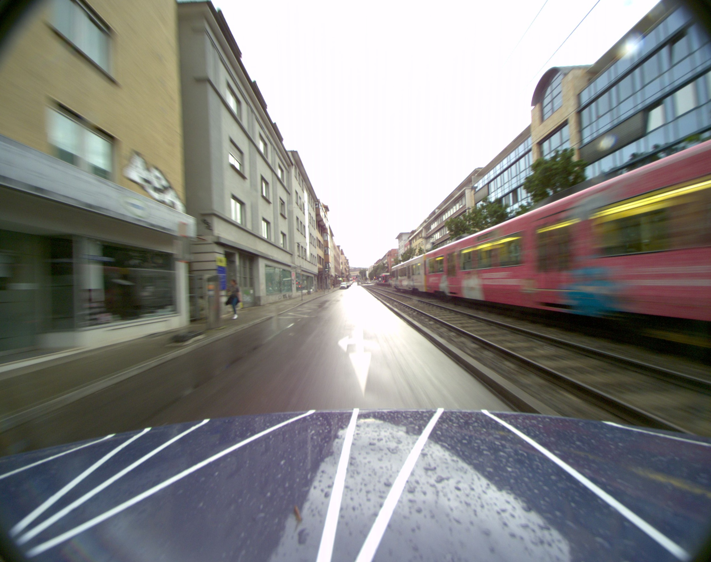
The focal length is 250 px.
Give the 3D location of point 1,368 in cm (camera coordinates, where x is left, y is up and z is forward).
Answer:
(646, -155, 455)

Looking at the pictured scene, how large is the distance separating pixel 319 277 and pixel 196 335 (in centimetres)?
4015

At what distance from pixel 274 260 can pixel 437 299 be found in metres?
12.2

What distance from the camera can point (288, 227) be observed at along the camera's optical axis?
23651 mm

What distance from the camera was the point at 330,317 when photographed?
38.4 ft

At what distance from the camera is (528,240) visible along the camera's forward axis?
1083 centimetres

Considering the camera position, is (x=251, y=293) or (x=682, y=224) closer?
(x=682, y=224)

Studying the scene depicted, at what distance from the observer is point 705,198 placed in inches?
209

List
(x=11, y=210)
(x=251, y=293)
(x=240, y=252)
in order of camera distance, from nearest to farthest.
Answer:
(x=11, y=210) → (x=240, y=252) → (x=251, y=293)

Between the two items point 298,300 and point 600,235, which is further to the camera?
point 298,300

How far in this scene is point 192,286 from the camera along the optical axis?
1087 centimetres

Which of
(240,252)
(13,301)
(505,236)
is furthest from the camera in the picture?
(240,252)

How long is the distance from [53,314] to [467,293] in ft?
44.9

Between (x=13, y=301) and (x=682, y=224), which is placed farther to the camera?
(x=682, y=224)

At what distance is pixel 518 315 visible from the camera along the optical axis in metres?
9.15

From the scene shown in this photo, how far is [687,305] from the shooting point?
400 cm

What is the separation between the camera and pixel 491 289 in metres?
9.81

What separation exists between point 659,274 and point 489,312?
6.73 meters

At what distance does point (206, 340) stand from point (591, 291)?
9.82 m

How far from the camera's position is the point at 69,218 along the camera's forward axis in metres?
5.46

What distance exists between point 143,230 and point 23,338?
127 inches

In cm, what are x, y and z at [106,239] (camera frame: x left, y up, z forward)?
(626, 111, 625)

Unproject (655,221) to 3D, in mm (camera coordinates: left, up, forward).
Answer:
(-7767, 1610, 6500)
